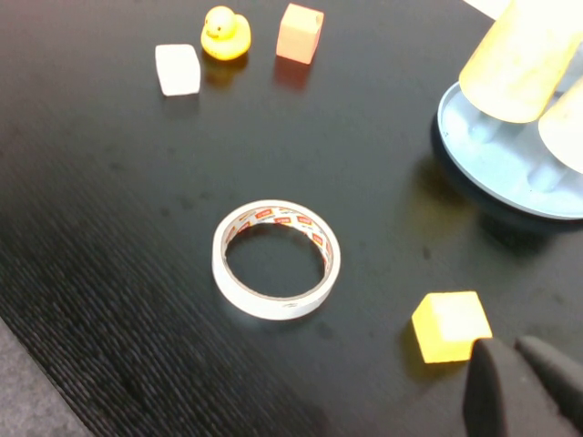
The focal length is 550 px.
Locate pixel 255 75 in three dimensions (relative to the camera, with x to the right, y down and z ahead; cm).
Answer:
(-2.6, -13.5, 49.5)

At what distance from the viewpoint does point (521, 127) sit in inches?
19.88

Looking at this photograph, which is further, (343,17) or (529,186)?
(343,17)

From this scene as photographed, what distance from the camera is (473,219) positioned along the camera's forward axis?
1.443 ft

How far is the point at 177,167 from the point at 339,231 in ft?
0.434

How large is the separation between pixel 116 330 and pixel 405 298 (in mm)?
195

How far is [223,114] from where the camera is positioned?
1.511 feet

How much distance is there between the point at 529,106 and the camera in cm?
42.5

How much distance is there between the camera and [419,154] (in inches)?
18.58

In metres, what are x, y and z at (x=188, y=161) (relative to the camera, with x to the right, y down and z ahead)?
(-0.074, -0.049, 0.425)

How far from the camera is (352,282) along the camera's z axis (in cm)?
38.7

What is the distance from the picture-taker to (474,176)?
0.454m

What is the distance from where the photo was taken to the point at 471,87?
0.439 meters

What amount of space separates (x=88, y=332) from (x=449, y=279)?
250mm

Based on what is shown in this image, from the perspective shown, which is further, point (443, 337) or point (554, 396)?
point (443, 337)

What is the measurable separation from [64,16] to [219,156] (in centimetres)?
20.6

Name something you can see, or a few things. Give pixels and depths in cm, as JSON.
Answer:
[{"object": "yellow cube", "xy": [450, 326], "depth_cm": 34.3}, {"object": "yellow cup", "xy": [567, 135], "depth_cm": 40.6}]

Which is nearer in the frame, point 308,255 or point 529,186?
point 308,255
